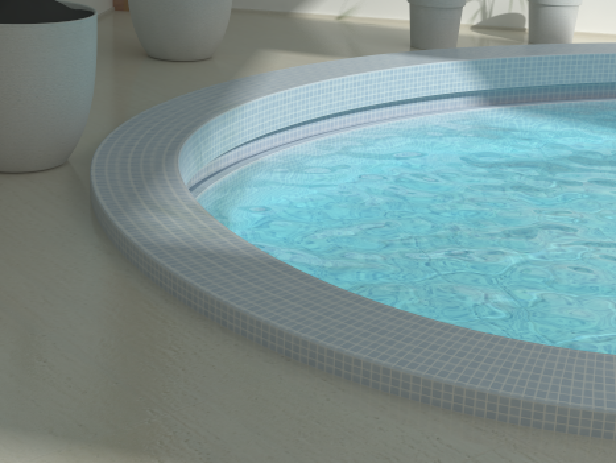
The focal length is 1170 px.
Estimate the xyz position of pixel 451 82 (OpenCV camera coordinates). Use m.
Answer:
(0.90, -0.93, 7.23)

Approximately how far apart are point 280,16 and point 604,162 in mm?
3403

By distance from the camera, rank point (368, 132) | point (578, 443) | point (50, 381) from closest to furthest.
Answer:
point (578, 443) → point (50, 381) → point (368, 132)

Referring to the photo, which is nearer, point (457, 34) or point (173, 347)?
point (173, 347)

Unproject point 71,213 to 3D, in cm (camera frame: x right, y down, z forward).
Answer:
(-88, -7, 451)

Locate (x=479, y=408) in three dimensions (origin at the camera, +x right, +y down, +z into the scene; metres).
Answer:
(0.45, 0.46, 3.08)

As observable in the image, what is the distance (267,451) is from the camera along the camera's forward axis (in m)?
2.91

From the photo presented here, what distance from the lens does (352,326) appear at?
3414 mm

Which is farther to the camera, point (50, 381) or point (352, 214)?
point (352, 214)

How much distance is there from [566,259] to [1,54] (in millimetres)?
2442

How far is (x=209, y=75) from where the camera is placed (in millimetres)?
6851

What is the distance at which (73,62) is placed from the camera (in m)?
4.79

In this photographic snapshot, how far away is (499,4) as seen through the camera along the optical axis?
28.8 feet

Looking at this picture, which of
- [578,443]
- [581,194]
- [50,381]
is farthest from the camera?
[581,194]

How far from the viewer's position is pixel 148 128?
17.7 feet

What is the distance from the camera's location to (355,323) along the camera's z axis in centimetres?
343

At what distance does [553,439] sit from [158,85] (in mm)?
4098

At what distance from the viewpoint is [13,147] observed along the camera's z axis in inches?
190

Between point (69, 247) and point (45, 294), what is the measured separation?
1.38 ft

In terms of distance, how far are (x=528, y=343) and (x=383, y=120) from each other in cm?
383

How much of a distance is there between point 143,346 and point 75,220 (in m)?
1.12

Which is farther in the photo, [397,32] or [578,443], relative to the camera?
[397,32]

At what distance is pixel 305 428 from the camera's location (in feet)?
9.90
